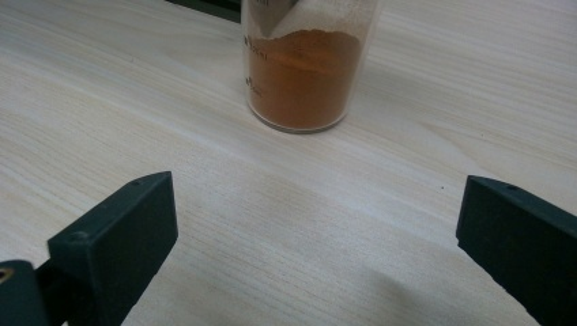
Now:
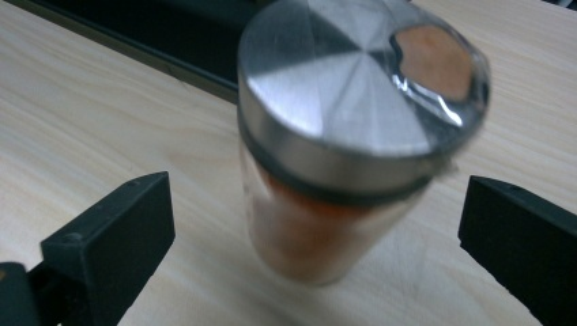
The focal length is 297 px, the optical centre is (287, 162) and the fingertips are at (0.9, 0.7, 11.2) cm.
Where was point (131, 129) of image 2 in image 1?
[129, 34]
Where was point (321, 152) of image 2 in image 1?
out of view
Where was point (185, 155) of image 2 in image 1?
[182, 52]
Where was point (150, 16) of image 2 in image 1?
out of view
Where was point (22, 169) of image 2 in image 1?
[25, 60]
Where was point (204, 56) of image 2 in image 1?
out of view
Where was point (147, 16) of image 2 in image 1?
out of view
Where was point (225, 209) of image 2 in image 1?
[222, 87]
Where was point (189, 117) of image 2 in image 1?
[184, 27]
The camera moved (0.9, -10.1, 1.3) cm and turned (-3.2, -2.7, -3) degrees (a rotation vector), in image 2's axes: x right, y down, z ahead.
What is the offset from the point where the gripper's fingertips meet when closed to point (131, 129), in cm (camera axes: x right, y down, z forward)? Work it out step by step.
Same point in image 1: (129, 34)
Lens distortion: small
Without the rotation = (129, 34) rotated by (3.2, 2.7, 3) degrees = (150, 9)
Disparity in y = 9 - 129 = -120 px
Pixels from centre = 9 - 162 = -153 px
Depth = (focal length × move down - pixels from centre × move ahead) / disparity = (297 × (-10.1) - (-153) × 1.3) / (-120) = (-2999.7 - (-198.9)) / (-120) = -2800.8 / (-120) = 23.3 cm
Right of the camera ≈ -12.4 cm
Down from the camera ≈ -2.6 cm
From the fingertips = (right, down, depth) - fingertips = (-12.4, -2.6, 23.3) - (0.9, 0.7, 11.2) = (-13.3, -3.3, 12.1) cm
If I closed now, would that point be between the fingertips? no
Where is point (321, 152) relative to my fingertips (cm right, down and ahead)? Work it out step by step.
Same point in image 1: out of view, so can't triangulate
Depth by eye ≈ 10.5 cm
Right of the camera = (x - centre x) × depth / focal length = (321 - 287) × 10.5 / 297 = 1.2 cm
Down from the camera = (y - centre y) × depth / focal length = (152 - 162) × 10.5 / 297 = -0.4 cm
From the fingertips = (right, down, depth) - fingertips = (1.2, -0.4, 10.5) - (0.9, 0.7, 11.2) = (0.3, -1.1, -0.7) cm
If I closed now, would that point be between the fingertips? maybe
